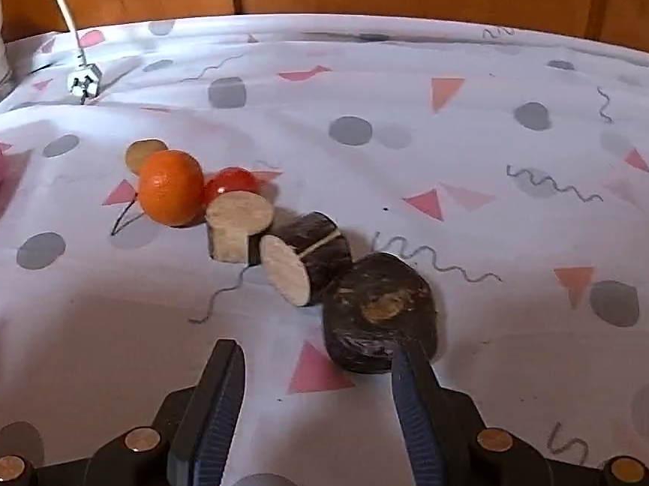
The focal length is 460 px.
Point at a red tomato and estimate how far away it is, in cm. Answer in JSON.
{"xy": [233, 180], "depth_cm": 24.2}
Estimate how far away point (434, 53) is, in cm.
40.1
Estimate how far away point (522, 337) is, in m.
0.184
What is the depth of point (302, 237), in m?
0.191
